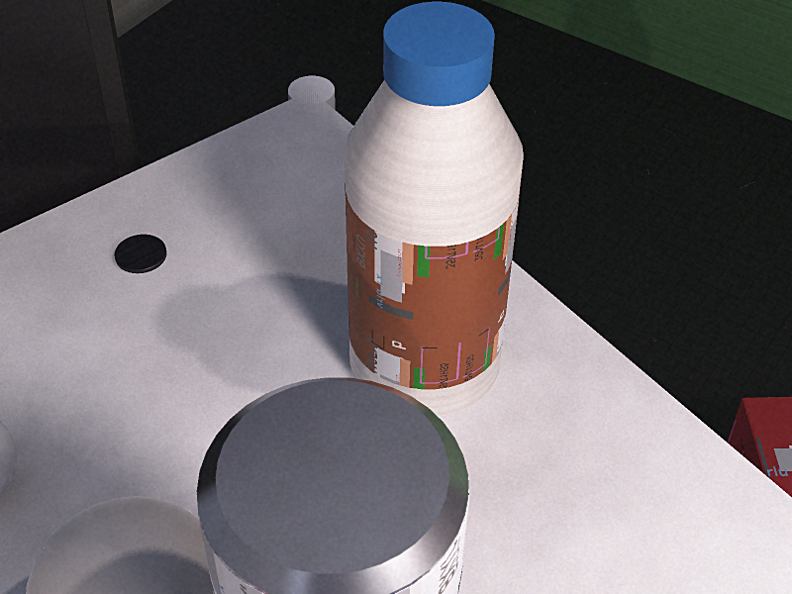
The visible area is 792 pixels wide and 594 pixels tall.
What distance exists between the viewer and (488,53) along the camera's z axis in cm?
33.0

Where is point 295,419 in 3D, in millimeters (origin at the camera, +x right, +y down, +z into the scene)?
(-20, 24, 247)

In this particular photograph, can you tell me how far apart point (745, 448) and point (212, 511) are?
17.91 inches

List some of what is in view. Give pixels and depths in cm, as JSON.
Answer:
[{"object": "bottle", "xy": [432, 212], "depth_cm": 34.7}]

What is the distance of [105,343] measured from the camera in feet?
1.432

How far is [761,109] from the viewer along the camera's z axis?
105.2 centimetres

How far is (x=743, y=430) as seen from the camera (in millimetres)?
636

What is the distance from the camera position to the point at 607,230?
37.38 inches

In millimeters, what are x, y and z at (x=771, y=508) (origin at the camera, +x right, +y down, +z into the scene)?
(119, 67, 392)

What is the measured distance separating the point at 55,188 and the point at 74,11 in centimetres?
9.5

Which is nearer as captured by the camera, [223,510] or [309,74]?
[223,510]

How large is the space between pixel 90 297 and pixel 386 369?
0.121m

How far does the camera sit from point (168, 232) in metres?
0.475

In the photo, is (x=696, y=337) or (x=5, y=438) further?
(x=696, y=337)

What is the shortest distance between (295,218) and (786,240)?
57.3cm

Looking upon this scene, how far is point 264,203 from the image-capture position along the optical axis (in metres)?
0.486

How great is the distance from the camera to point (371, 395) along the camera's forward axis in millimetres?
251

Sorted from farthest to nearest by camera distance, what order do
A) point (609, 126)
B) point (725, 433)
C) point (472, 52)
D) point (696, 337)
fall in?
point (609, 126) > point (696, 337) > point (725, 433) > point (472, 52)
